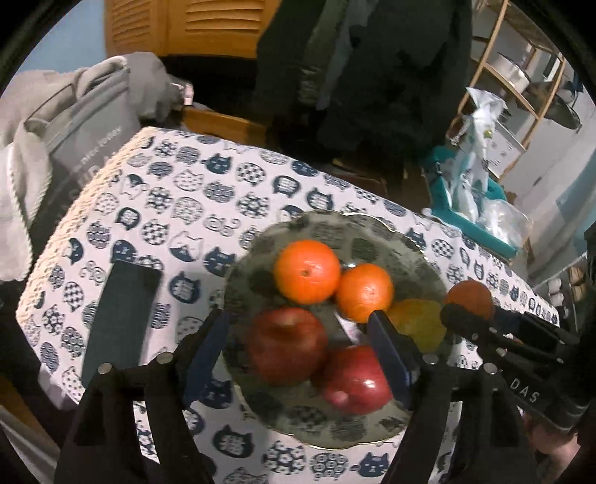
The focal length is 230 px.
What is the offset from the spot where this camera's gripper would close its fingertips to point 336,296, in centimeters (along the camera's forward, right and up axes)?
(9.7, 4.1, -1.2)

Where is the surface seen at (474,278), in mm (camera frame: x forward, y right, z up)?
(297, 298, -45)

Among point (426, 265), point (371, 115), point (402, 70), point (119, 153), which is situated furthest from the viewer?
point (371, 115)

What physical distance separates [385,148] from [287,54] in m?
0.341

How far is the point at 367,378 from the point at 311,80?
1.672 ft

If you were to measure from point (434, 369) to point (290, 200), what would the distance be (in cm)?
26.5

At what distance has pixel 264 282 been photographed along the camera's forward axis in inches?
10.01

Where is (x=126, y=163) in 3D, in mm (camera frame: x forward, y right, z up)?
(264, -266, 137)

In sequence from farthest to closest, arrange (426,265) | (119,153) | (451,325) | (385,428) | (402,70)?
(402,70) > (119,153) > (426,265) > (385,428) > (451,325)

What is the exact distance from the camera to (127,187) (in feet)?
0.841

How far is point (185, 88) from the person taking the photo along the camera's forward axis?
0.568m

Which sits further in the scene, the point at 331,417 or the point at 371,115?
the point at 371,115

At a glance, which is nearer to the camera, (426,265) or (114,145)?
(426,265)

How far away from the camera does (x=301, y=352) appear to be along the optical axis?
0.161 meters

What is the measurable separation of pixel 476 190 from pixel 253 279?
56.4cm

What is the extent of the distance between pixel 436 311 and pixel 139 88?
74.4 centimetres

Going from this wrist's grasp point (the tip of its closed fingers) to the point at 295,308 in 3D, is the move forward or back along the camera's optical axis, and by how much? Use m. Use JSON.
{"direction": "forward", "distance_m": 0.071}

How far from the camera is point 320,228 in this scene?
29.2 cm

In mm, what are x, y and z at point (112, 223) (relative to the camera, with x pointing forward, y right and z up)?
(230, -245, 37)

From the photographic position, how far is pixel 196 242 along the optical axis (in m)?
0.258

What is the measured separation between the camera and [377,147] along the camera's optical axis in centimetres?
54.5

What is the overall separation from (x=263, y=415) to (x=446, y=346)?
0.654ft

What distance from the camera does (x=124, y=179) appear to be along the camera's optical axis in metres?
0.257

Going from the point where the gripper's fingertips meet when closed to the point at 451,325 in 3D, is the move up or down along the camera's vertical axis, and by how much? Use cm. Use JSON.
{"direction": "down", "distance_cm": 1.8}

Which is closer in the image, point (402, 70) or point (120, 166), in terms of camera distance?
point (120, 166)

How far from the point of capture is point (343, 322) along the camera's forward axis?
24.6 cm

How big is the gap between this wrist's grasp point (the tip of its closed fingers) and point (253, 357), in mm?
69
